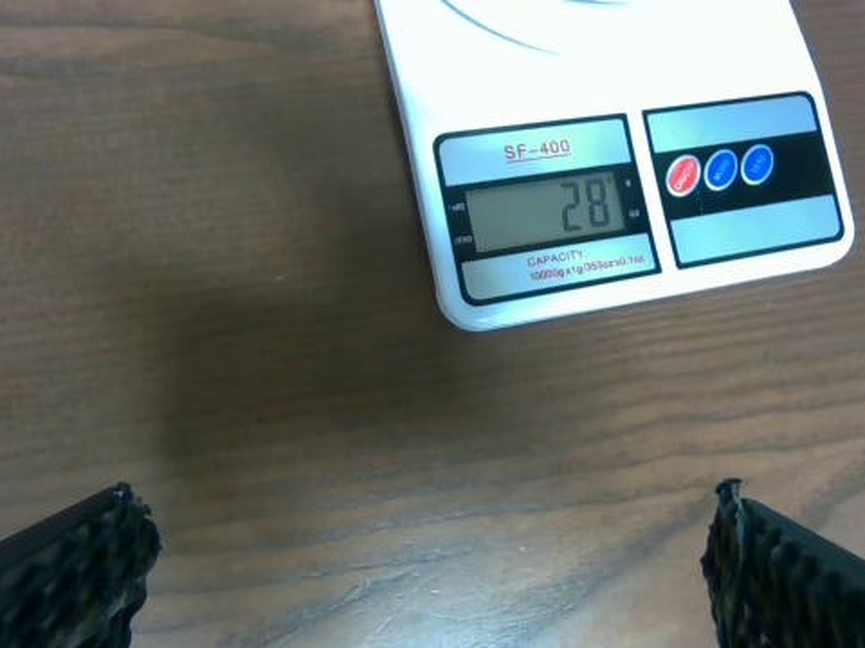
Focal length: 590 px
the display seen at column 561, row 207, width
approximately 19 mm
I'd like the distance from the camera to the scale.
approximately 196 mm
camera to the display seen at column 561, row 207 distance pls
approximately 189 mm
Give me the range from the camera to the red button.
approximately 198 mm
